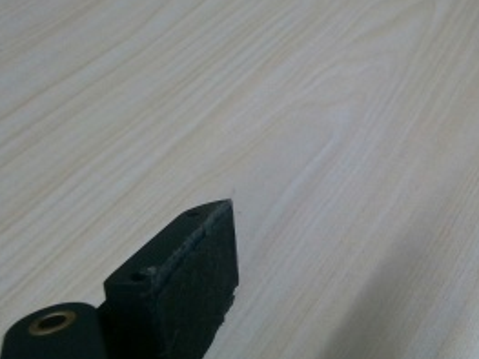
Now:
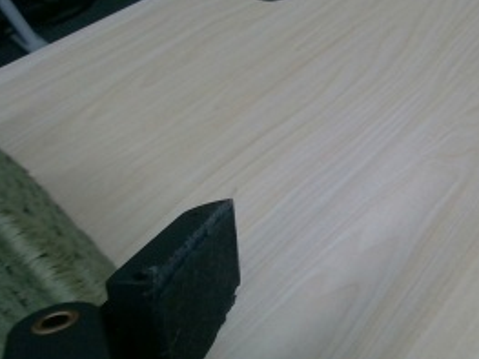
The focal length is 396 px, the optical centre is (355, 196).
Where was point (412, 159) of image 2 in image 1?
[267, 113]
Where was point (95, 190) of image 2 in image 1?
out of view
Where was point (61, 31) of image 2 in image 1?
out of view
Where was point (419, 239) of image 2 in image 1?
[266, 235]
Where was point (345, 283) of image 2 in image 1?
hidden
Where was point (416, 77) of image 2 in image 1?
out of view
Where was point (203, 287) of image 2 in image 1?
on the gripper
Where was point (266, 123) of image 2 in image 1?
[51, 73]
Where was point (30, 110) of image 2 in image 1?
out of view
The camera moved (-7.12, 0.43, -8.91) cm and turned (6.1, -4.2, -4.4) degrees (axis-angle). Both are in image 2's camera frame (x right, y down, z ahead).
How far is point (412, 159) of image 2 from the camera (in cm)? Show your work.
Same point in image 1: (267, 113)
Lens distortion: small
With the camera's turn undone = (267, 113) rotated by (-6.1, 4.2, 4.4) degrees = (303, 152)
Disparity in x = 303 - 412 = -109 px
Pixels from centre = 303 - 355 = -52 px
Depth = (focal length * move right - pixels from centre * move ahead) / disparity = (396 * (-7.12) - (-52) * (-8.91)) / (-109) = (-2819.52 - 463.32) / (-109) = -3282.84 / (-109) = 30.1 cm
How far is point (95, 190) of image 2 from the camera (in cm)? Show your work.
Same point in image 1: out of view, so can't triangulate
Depth ≈ 27.6 cm
